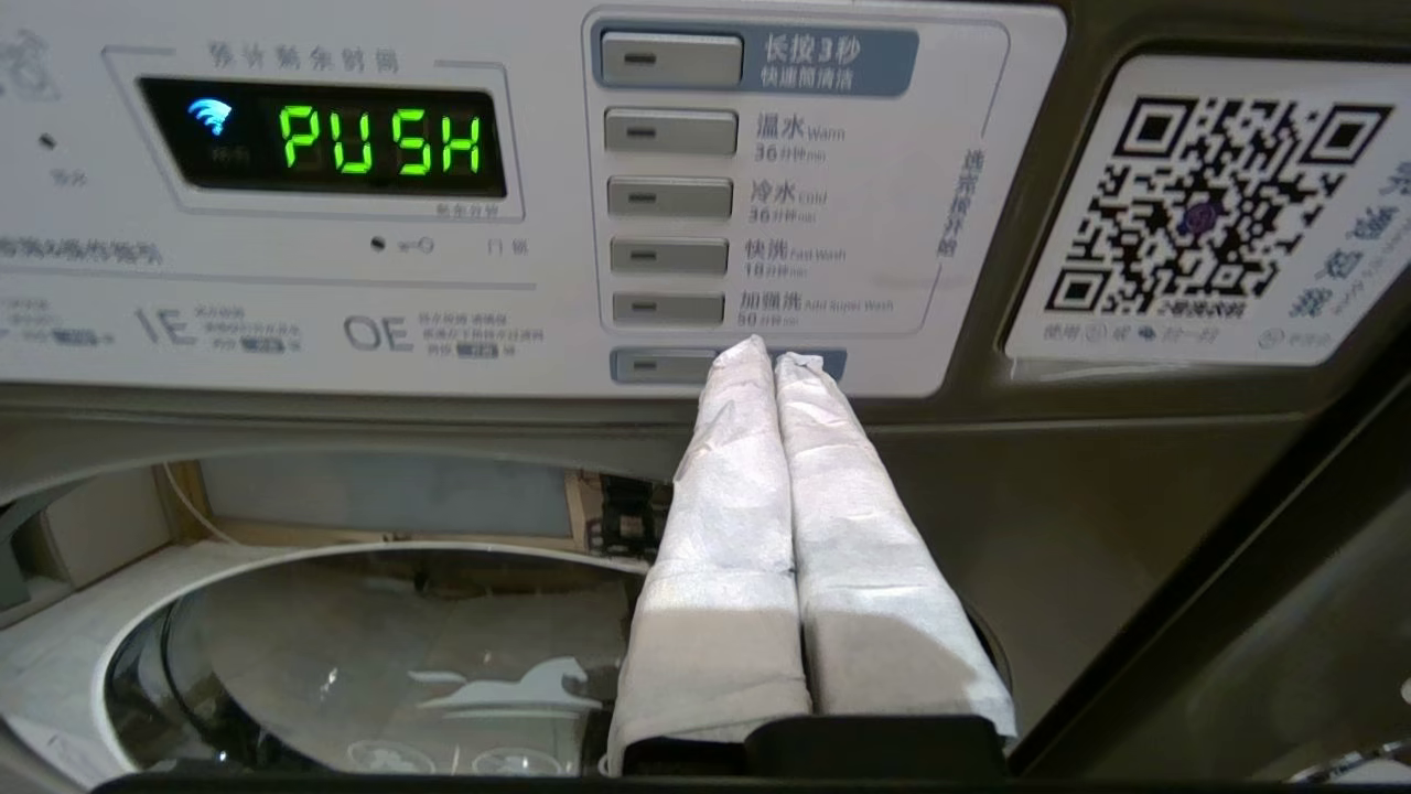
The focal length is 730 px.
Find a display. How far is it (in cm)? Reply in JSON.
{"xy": [261, 136], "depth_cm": 15.9}
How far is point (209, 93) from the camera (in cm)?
15.3
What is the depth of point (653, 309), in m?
0.196
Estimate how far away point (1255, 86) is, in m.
0.165
